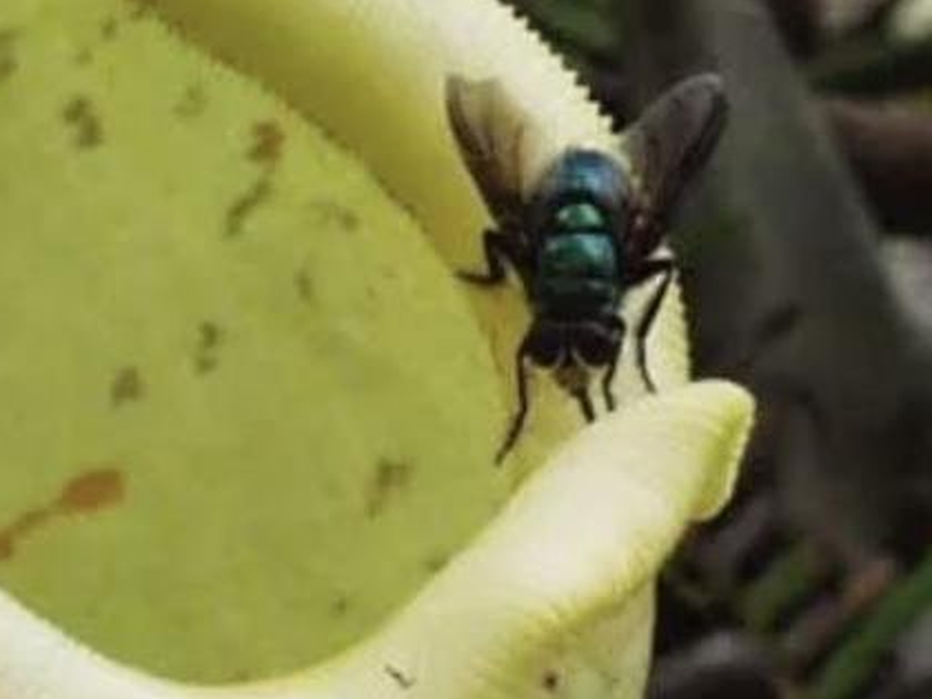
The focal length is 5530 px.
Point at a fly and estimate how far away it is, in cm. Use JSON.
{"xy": [582, 227], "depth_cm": 20.5}
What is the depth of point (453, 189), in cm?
21.2
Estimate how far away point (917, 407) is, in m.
0.313
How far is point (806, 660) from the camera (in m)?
0.291
